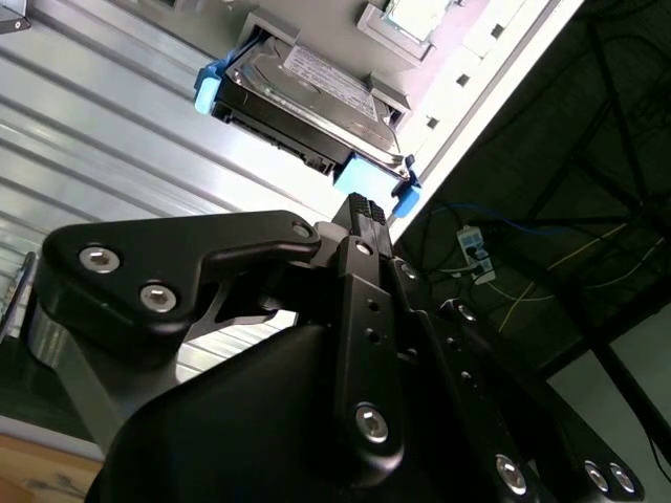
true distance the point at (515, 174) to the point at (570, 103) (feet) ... 0.8
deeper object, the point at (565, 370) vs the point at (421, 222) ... point at (565, 370)
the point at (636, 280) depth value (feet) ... 4.8
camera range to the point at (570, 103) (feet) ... 3.7
